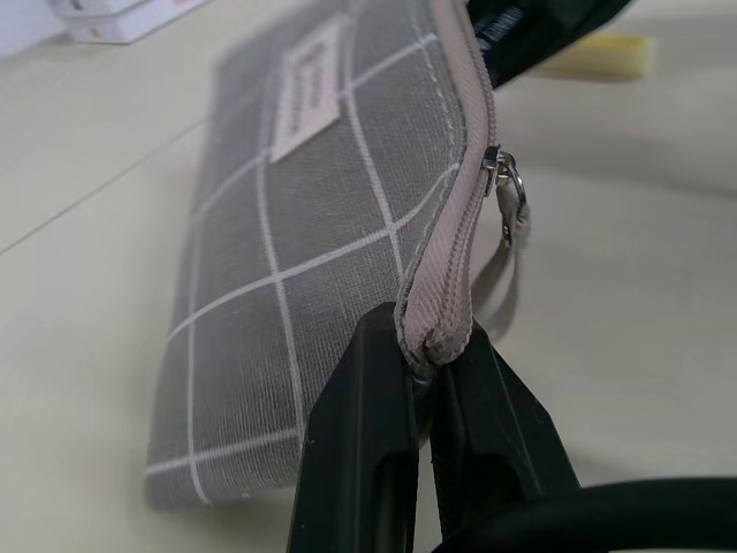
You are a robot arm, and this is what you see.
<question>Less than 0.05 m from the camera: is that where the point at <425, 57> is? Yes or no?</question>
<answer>no</answer>
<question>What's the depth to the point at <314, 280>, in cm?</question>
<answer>11.8 cm or so.</answer>
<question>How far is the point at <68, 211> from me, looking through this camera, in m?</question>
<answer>The camera is 0.255 m from the point at <68, 211>.</answer>
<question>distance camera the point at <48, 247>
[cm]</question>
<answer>Roughly 23.4 cm.</answer>
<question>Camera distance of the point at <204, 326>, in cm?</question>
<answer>The camera is 14.4 cm from the point at <204, 326>.</answer>
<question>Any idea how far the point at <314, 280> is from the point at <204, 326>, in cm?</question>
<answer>Estimated: 4.9 cm.</answer>
